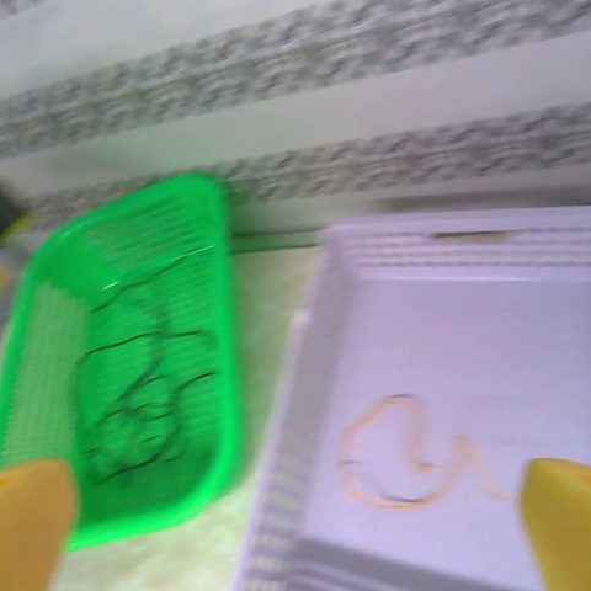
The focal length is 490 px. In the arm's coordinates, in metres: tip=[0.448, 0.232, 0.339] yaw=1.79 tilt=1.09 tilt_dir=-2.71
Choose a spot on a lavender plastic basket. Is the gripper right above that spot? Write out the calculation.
Lavender plastic basket: at (470, 344)
Spot straight below the gripper: (466, 587)
Offset right in the picture ≈ 0.040 m
Offset up in the picture ≈ 0.186 m
Picture right, in the arm's axes = (cos(yaw), sin(yaw)) = (cos(1.79), sin(1.79)) = (-0.217, 0.976)
Picture up, in the arm's axes = (-sin(yaw), cos(yaw)) = (-0.976, -0.217)
Move = offset right × picture right + offset up × picture up = 0.040 × (-0.217, 0.976) + 0.186 × (-0.976, -0.217) = (-0.190, -0.001) m
Target = tip + move = (0.448, 0.232) + (-0.190, -0.001) = (0.258, 0.231) m
Length of the move = √((-0.190)² + (-0.001)²) = 0.190 m
Lined up (within 0.02 m)? 0.190 ≥ 0.02, so no
